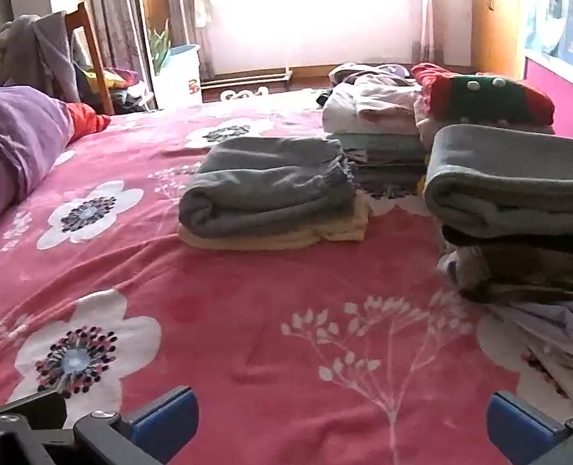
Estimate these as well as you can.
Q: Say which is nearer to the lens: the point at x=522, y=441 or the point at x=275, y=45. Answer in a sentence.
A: The nearer to the camera, of the point at x=522, y=441 and the point at x=275, y=45, is the point at x=522, y=441.
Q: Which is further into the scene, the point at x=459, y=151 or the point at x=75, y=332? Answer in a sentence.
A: Comparing how far the point at x=459, y=151 and the point at x=75, y=332 are from the camera, the farther is the point at x=75, y=332.
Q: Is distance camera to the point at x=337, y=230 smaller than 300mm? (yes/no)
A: no
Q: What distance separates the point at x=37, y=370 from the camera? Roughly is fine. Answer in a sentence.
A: From the viewpoint of this photo, the point at x=37, y=370 is 467mm away.
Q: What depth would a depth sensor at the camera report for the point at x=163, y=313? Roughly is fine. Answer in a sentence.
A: From where the picture was taken, the point at x=163, y=313 is about 520mm away.
